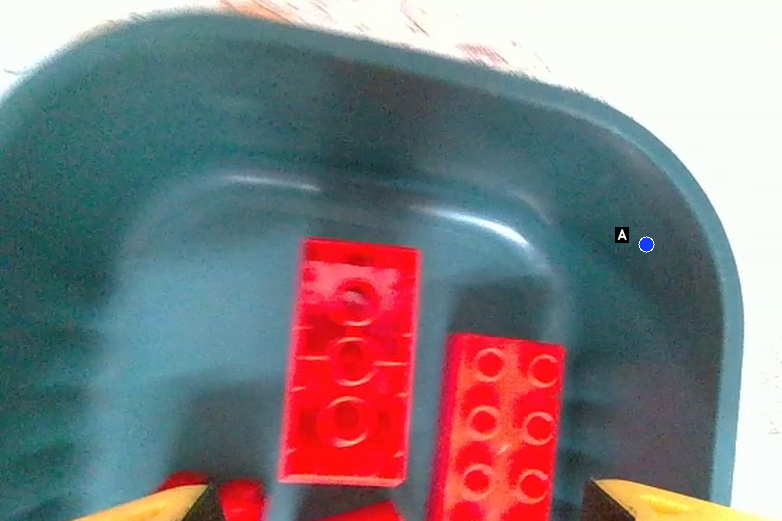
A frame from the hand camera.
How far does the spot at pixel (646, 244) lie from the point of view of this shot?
around 0.136 metres
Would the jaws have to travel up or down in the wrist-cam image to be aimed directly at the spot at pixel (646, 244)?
up
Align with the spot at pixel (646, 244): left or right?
right
